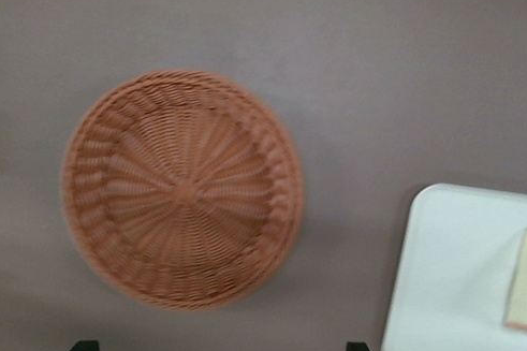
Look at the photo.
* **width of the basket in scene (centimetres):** 28.8
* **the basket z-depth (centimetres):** 54.5
